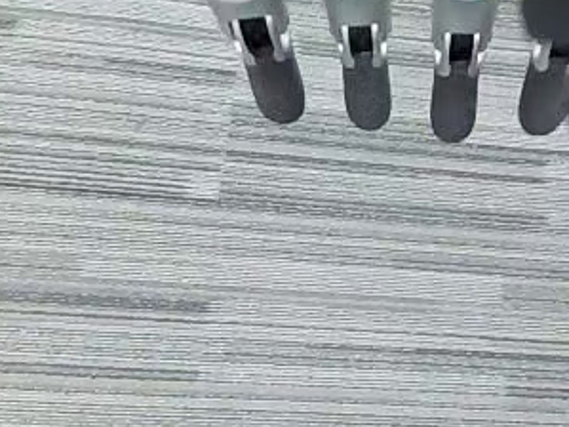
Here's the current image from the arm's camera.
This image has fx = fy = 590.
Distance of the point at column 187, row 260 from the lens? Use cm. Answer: about 55.3 centimeters
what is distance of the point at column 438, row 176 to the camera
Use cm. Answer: about 56.7 centimeters
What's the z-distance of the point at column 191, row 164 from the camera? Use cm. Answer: about 58.2 centimeters
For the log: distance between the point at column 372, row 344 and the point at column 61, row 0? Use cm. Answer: about 44.5 centimeters
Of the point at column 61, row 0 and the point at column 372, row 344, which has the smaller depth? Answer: the point at column 372, row 344
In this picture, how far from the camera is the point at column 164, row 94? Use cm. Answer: about 60.6 centimeters
